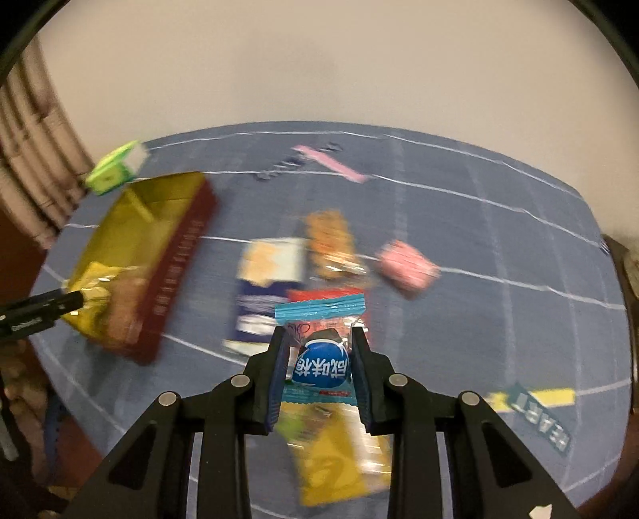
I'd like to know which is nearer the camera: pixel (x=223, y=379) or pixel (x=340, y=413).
pixel (x=340, y=413)
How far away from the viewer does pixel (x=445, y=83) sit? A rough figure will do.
27 cm
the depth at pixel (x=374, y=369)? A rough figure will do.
8 cm
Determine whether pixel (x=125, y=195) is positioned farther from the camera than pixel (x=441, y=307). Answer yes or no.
yes
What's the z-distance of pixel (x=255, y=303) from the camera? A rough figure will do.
21 cm
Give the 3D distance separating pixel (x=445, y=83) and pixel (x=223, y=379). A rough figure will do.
50 cm
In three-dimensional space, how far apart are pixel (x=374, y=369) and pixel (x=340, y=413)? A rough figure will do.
9 cm
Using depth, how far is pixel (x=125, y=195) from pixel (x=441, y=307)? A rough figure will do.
46 cm
